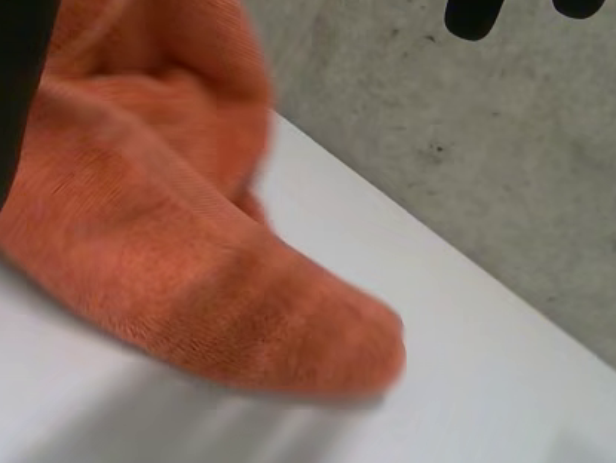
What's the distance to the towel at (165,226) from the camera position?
About 28.5 cm.
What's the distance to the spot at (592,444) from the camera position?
About 43.6 cm.
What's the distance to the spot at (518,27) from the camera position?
About 56.7 cm.
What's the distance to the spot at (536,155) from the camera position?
About 59.0 cm.
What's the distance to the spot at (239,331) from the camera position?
About 29.3 cm.
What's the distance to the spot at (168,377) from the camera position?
About 26.9 cm.
